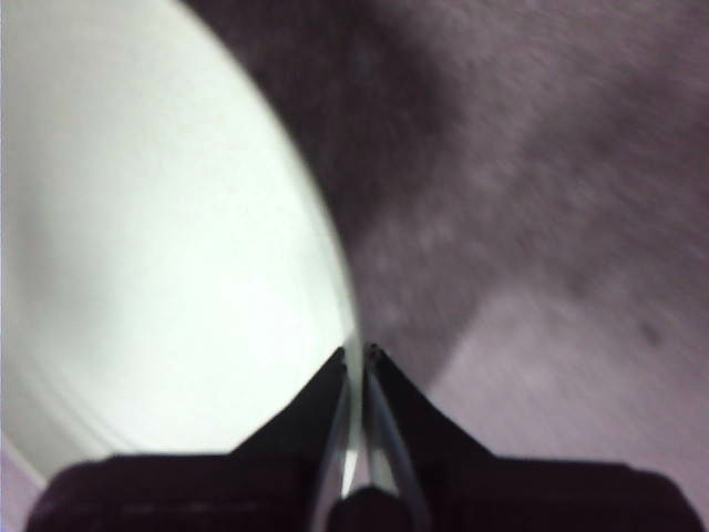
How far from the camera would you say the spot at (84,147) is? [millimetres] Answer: 165 mm from the camera.
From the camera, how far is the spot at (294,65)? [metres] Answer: The depth is 0.149 m.
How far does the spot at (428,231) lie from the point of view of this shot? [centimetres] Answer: Estimated at 15.5 cm.
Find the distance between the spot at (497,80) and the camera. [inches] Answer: I'd estimate 5.4 in.
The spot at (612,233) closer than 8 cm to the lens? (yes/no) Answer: no
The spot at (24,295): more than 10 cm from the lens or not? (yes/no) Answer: yes
